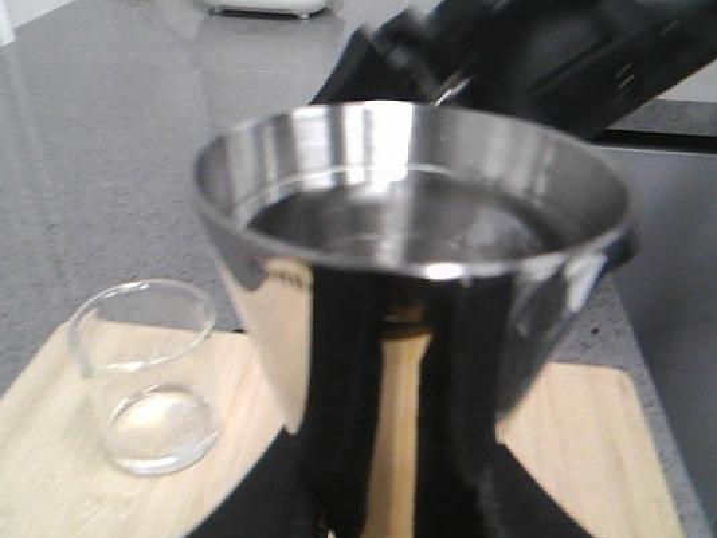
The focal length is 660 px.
- the surface at <430, 77> ↔ the surface at <606, 526> distance: 18.2 cm
- the jigger at <407, 293> compared to the surface at <606, 526>, nearer: the jigger at <407, 293>
- more remote of the surface at <627, 525> and the surface at <625, 145>: the surface at <625, 145>
- range to the surface at <380, 482>: 7.4 cm
- foreground pick, the surface at <418, 157> vs the surface at <430, 77>: the surface at <418, 157>
- camera depth of the surface at <606, 189>: 8.4 cm
- estimated 3D distance, the jigger at <407, 293> to the surface at <627, 525>: 23.3 cm
- real distance the surface at <606, 189> to the surface at <418, 157>: 3.0 cm
